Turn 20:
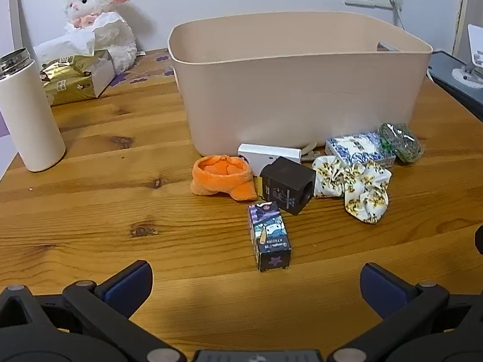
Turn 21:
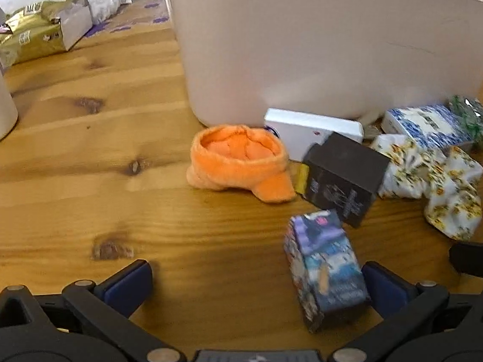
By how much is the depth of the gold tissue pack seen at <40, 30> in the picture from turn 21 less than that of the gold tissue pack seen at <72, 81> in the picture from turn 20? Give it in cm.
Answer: 14.5 centimeters.
